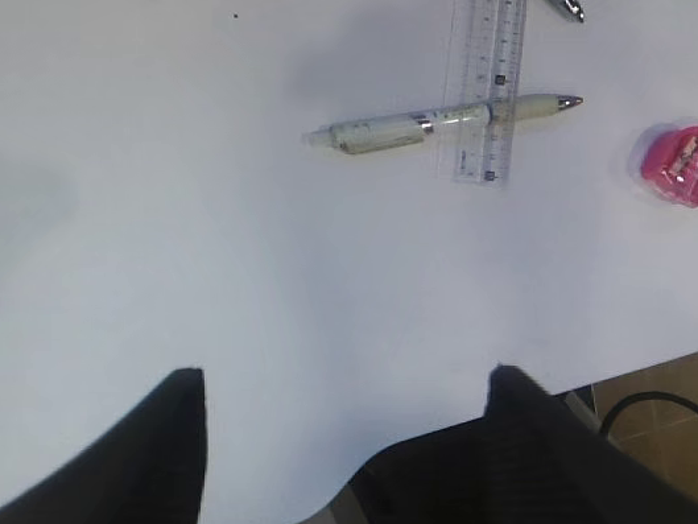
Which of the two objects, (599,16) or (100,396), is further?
(599,16)

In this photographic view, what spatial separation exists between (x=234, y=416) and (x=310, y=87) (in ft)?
0.560

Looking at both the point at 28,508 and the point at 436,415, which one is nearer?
the point at 28,508

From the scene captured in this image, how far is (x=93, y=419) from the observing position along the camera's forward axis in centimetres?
31.6

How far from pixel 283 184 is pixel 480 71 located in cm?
12.1

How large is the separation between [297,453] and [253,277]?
9.3 centimetres

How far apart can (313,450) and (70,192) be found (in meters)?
0.176

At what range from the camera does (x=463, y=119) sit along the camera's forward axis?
0.340 metres

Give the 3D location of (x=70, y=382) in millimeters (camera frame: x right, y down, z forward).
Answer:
(-134, 58, 313)

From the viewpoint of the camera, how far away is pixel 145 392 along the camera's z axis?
0.320 metres

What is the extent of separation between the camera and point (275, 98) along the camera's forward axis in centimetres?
32.5

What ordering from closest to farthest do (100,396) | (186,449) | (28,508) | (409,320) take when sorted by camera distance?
(28,508) < (186,449) < (100,396) < (409,320)

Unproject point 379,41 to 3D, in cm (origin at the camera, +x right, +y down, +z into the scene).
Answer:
(1.6, -11.4, 33.4)

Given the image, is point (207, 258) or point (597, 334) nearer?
point (207, 258)

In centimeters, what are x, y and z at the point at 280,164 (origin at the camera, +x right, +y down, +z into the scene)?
(-3.5, -5.0, 32.7)

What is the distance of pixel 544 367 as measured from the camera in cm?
36.0

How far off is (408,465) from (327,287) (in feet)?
0.453

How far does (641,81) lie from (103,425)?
0.337 meters

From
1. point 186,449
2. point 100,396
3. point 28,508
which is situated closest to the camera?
point 28,508

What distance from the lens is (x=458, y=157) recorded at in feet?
1.127

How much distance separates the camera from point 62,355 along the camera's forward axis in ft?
1.021

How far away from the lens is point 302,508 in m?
0.338

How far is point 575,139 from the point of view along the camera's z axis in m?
0.357
